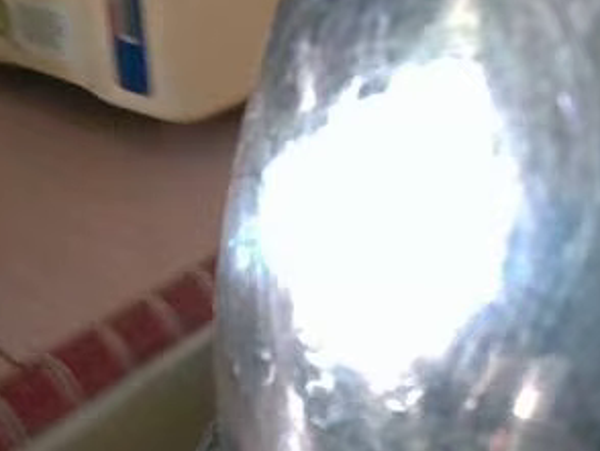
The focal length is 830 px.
- viewer distance to the spot at (x=211, y=23): 30.7 cm
- the spot at (x=125, y=203) distance from viewpoint: 30.6 cm
- depth order the spot at (x=64, y=76) vs the spot at (x=545, y=19) - farther: the spot at (x=64, y=76)
- distance from the spot at (x=64, y=76) to the spot at (x=125, y=203): 6.7 cm
- the spot at (x=586, y=233) observed depth: 6.2 cm
- the spot at (x=492, y=394)–the spot at (x=211, y=23) distance: 26.2 cm
- the spot at (x=492, y=394) distance to camera: 6.5 cm
- the spot at (x=115, y=403) z-depth: 23.7 cm
